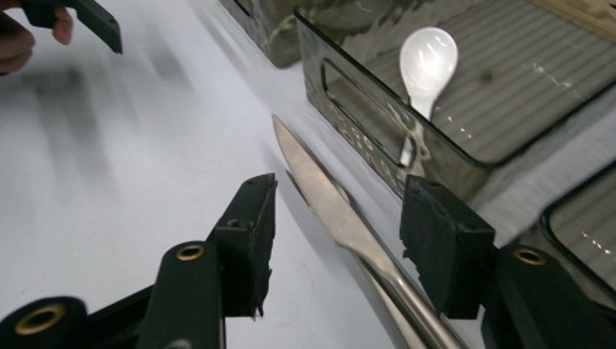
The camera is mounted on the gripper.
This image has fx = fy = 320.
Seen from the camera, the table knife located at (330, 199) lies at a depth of 0.193 metres.
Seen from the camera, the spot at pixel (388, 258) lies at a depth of 0.182 metres.
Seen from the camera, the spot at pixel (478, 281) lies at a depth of 0.072 metres.
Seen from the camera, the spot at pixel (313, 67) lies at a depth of 0.211 metres.
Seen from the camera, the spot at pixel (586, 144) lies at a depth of 0.214 metres.
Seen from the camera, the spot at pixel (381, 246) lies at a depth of 0.185 metres.
